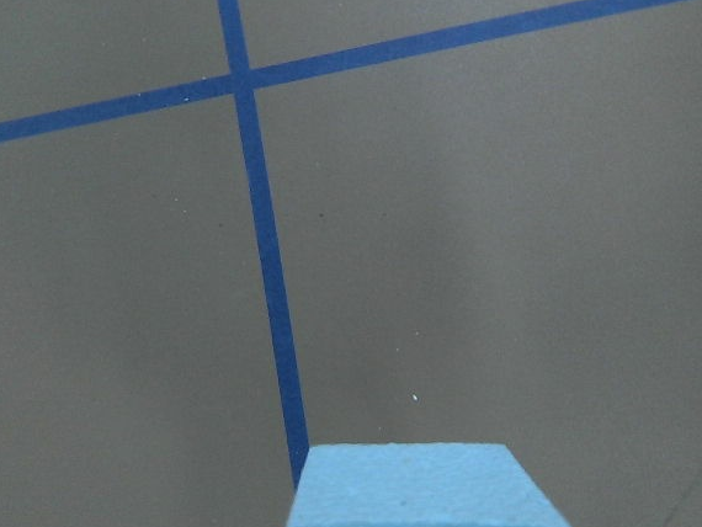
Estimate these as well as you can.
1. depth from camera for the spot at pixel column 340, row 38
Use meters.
0.279 m
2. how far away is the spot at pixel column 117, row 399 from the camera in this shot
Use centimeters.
27.7 cm
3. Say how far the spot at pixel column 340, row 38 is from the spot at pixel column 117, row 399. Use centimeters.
20.6 cm
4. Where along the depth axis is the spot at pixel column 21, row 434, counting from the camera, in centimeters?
28.1 cm
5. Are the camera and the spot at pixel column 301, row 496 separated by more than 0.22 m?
no
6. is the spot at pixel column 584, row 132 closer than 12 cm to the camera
no
